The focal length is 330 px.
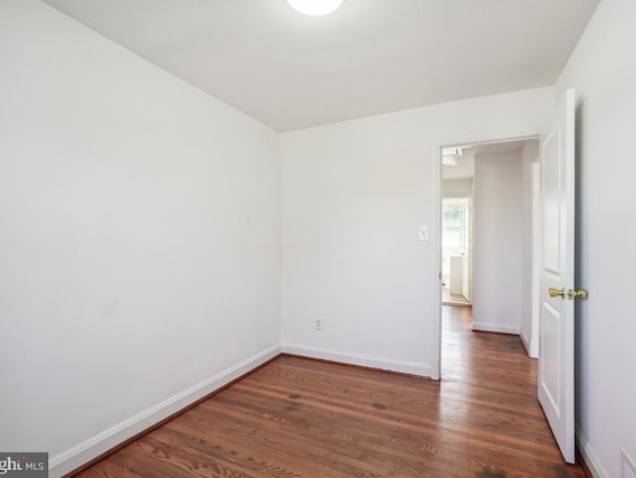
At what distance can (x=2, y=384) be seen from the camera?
1.54 meters

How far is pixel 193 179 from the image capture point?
8.27ft

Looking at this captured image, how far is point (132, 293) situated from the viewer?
209 cm

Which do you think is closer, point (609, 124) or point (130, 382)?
point (609, 124)

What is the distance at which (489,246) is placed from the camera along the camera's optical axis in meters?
4.38

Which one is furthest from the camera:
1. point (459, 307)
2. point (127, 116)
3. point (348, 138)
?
point (459, 307)

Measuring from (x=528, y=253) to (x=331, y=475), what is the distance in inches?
125

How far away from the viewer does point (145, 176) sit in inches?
85.5

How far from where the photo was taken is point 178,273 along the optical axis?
2401 millimetres

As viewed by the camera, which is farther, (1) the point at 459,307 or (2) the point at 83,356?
(1) the point at 459,307

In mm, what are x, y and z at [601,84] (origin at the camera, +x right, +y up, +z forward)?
(1388, 753, 1550)

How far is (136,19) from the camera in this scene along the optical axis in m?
1.78

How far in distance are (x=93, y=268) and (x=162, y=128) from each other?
1.03m

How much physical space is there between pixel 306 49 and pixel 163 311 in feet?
6.45

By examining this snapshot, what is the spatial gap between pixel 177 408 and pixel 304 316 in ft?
4.78

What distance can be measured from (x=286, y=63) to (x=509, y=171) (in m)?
3.44

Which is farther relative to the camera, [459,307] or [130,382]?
[459,307]

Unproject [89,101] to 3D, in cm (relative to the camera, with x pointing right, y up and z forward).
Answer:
(-126, 76, 186)

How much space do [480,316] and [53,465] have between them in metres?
4.48

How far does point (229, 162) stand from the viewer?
2.88 metres

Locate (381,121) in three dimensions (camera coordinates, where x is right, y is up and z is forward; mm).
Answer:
(609, 1110, 3077)

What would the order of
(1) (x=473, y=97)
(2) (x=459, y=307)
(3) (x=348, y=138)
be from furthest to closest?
(2) (x=459, y=307) > (3) (x=348, y=138) > (1) (x=473, y=97)

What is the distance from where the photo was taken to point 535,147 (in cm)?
333
